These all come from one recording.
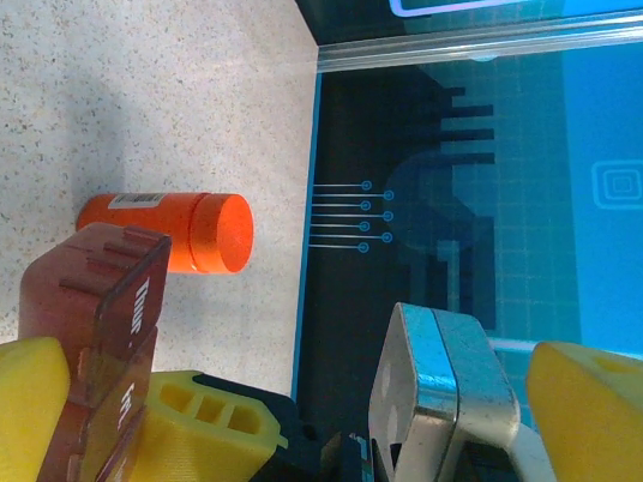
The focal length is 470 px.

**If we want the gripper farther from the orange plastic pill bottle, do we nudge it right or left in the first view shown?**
Right.

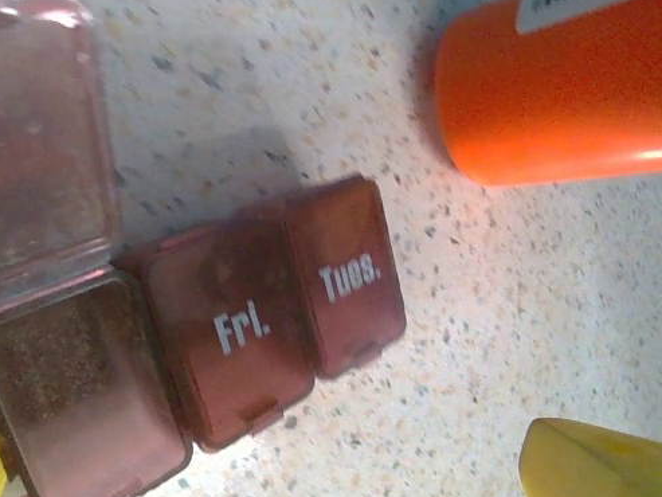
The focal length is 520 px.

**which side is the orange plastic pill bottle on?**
Right.

